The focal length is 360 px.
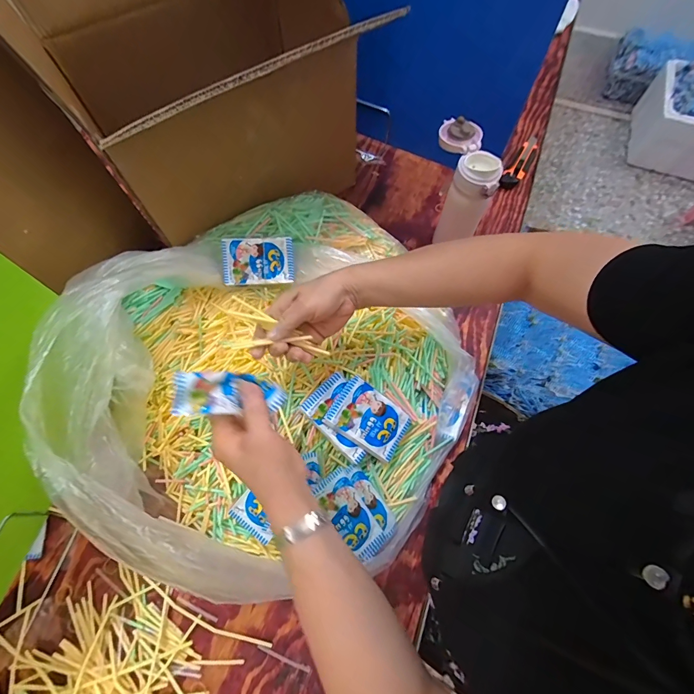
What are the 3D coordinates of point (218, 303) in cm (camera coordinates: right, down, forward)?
(-20.6, -7.0, 57.2)

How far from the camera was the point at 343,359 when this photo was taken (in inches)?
19.99

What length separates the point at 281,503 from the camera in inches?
12.59

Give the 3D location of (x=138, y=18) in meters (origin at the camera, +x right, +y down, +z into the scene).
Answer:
(-0.349, -0.550, 0.597)

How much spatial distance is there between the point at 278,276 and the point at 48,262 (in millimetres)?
318

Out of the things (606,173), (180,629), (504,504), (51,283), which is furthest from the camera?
(606,173)

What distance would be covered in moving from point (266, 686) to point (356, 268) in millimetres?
509

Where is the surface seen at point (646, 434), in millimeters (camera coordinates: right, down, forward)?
(349, 101, 415)

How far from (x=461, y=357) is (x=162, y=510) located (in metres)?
0.47

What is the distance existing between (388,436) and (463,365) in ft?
0.52

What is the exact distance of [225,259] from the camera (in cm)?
54.7

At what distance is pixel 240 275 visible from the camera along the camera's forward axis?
0.55m

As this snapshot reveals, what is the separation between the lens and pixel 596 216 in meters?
1.55

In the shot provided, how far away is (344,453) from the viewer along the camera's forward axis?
0.48m

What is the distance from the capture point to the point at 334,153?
2.395 ft

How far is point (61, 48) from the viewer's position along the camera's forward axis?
53.8 centimetres

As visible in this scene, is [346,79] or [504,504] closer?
[504,504]

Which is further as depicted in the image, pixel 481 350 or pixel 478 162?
pixel 481 350

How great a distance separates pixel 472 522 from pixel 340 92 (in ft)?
2.23

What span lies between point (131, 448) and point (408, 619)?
436 millimetres

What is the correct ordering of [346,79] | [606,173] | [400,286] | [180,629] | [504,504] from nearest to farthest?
[504,504], [400,286], [180,629], [346,79], [606,173]

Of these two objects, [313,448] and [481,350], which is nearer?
[313,448]

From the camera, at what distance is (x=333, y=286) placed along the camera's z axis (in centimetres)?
40.3
